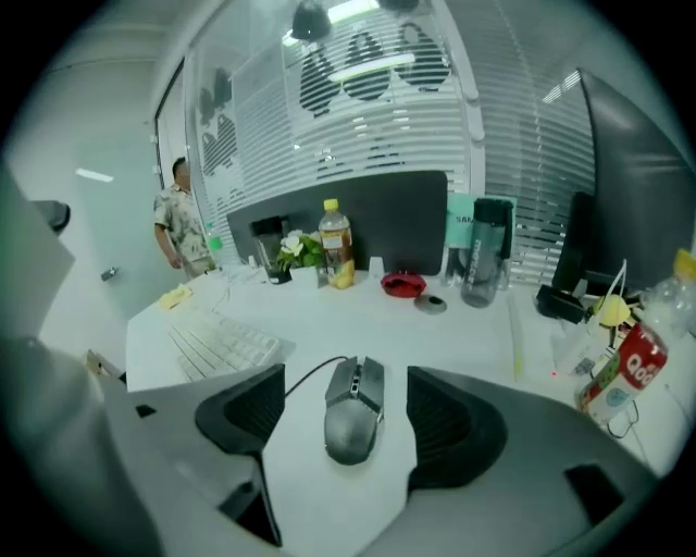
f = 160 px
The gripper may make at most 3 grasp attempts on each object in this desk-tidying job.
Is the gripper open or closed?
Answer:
Open
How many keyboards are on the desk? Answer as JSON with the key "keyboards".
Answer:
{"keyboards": 1}
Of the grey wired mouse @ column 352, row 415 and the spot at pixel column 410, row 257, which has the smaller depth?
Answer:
The grey wired mouse @ column 352, row 415.
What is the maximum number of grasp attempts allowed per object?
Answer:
At most 3 grasp attempts are allowed per object.
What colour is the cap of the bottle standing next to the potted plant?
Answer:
The cap is yellow.
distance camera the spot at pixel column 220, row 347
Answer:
219 millimeters.
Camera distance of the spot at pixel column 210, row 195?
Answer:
683 millimeters.
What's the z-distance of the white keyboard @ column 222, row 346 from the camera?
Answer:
220 millimeters.
